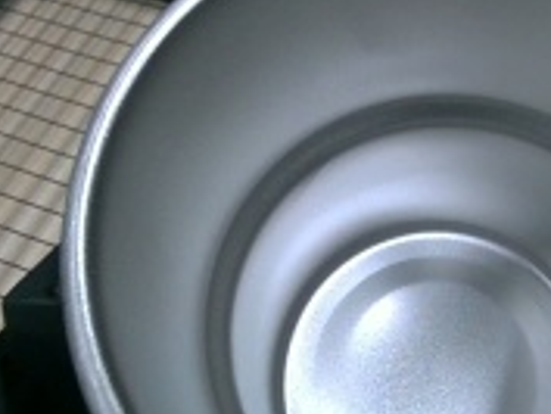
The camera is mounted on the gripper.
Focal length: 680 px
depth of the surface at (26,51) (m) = 0.364
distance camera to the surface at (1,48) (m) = 0.368
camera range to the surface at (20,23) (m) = 0.374
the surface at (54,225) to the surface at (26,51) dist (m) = 0.106
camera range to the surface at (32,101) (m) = 0.348
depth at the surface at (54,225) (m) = 0.312
